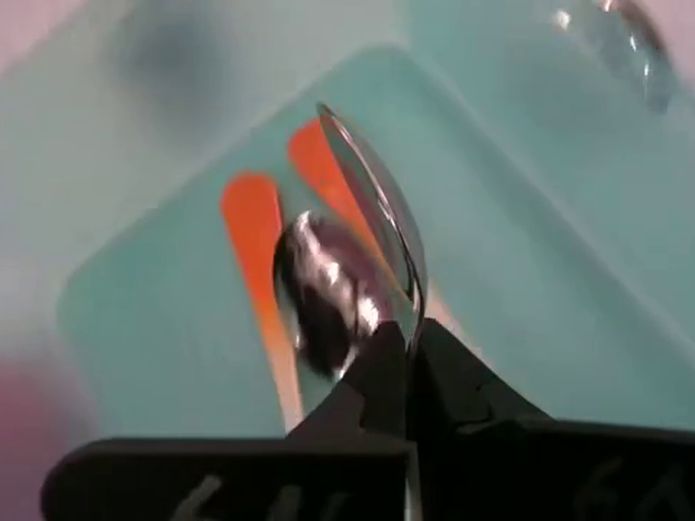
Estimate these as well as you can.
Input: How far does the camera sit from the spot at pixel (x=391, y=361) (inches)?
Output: The camera is 3.3 in from the spot at pixel (x=391, y=361).
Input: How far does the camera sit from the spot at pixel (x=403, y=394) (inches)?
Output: The camera is 2.8 in from the spot at pixel (x=403, y=394).
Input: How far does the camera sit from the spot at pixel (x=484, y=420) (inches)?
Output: The camera is 2.5 in from the spot at pixel (x=484, y=420).
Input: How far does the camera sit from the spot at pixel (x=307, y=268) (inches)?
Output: The camera is 5.4 in from the spot at pixel (x=307, y=268).
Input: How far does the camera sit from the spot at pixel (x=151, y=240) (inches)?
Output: The camera is 7.2 in from the spot at pixel (x=151, y=240).
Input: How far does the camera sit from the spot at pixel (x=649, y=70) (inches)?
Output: The camera is 6.0 in from the spot at pixel (x=649, y=70).
